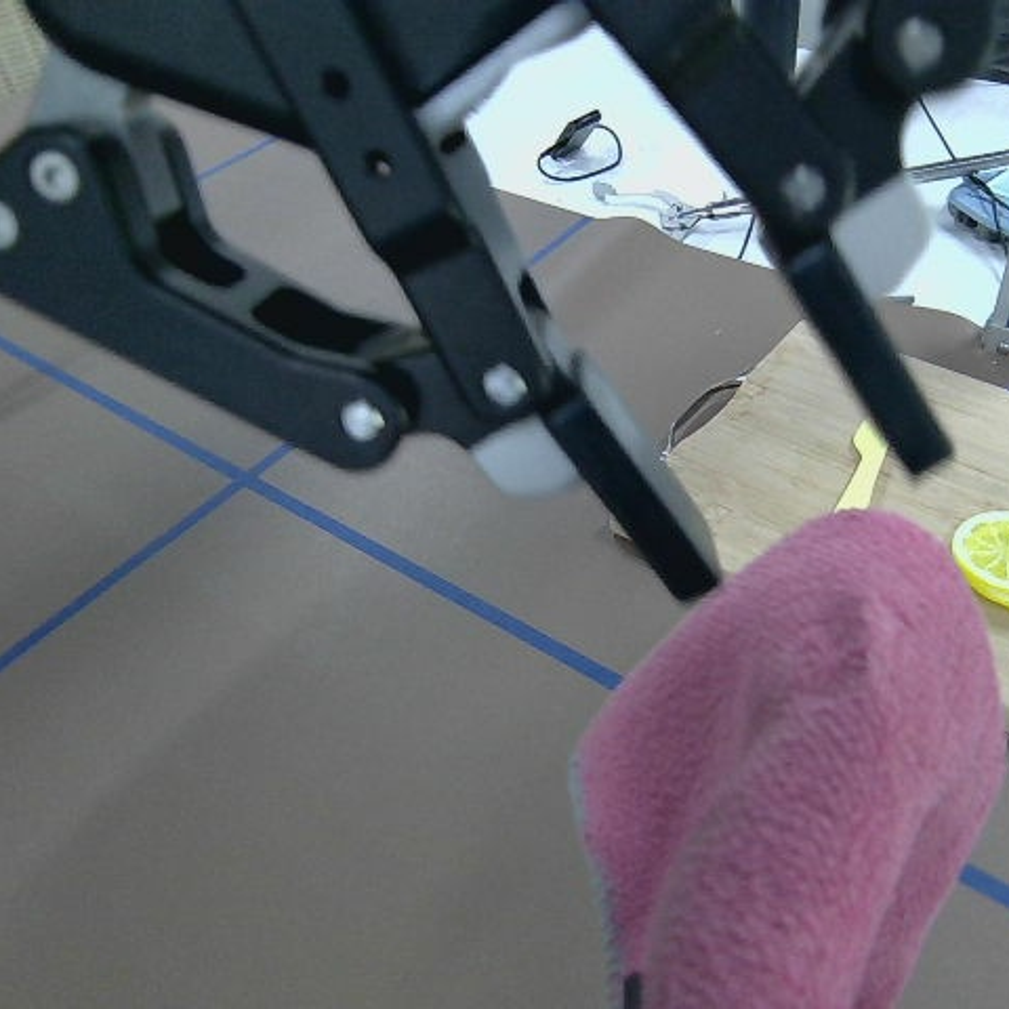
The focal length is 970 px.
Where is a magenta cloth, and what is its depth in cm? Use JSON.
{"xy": [785, 783], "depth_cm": 15.2}
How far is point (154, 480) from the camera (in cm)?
65.7
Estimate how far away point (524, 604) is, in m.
0.558
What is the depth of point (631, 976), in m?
0.158
